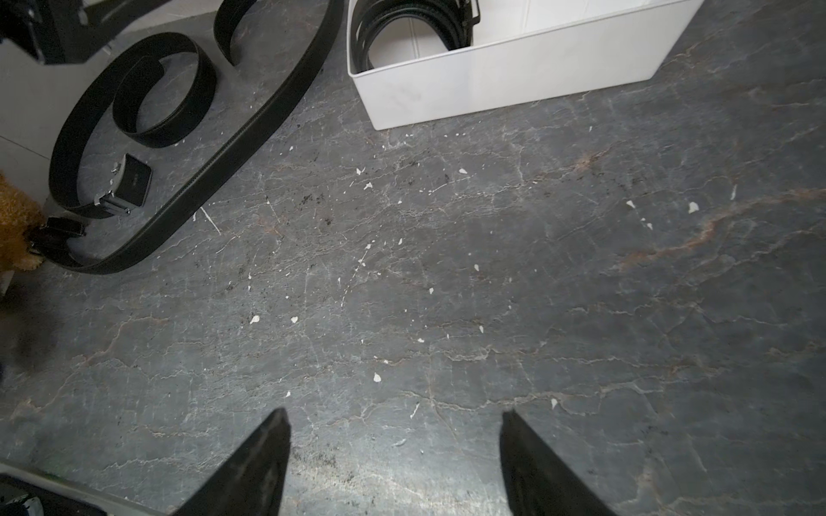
[INFO] the strap at (222, 165) horizontal side vs hand: left
[INFO] Wrist image vertical direction from the gripper axis for the strap at (222, 165): up
